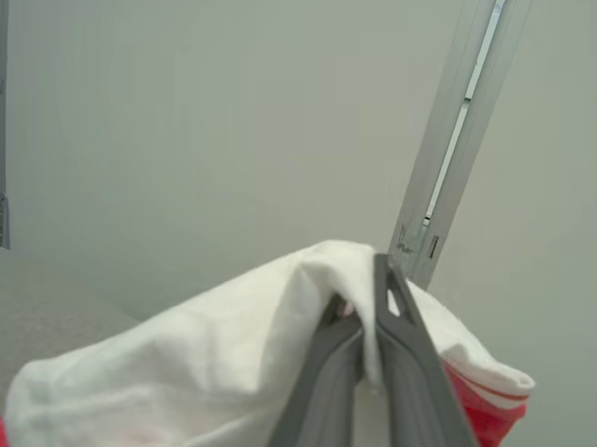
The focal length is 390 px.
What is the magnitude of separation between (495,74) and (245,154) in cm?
34.7

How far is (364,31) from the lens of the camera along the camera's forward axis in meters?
0.471

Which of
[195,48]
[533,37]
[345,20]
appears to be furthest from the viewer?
[195,48]

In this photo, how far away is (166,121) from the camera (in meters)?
0.653

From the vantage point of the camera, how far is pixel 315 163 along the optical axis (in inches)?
20.85

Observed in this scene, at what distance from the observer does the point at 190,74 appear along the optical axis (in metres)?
0.604

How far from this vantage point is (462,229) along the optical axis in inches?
17.89

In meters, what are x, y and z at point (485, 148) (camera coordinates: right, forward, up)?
(0.212, 0.420, 0.086)

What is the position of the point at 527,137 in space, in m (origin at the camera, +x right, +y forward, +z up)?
(0.252, 0.398, 0.096)

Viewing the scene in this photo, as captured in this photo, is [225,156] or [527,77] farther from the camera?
[225,156]

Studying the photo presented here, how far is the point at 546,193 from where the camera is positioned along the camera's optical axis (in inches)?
15.66

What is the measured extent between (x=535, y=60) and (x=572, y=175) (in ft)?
0.429

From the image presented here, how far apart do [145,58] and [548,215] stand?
621mm

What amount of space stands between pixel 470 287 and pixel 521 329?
0.077 meters

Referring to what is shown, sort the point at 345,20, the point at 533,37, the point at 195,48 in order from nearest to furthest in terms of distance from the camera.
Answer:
the point at 533,37 < the point at 345,20 < the point at 195,48

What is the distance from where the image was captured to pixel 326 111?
51.1cm

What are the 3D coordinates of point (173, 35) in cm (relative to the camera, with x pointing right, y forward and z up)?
(-18.1, 60.7, 27.7)

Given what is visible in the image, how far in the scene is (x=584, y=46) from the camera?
1.184 ft

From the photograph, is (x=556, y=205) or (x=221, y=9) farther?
(x=221, y=9)

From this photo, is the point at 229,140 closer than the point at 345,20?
No

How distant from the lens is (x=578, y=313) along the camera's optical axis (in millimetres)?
398

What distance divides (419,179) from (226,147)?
289 millimetres

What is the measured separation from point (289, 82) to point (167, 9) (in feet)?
0.763
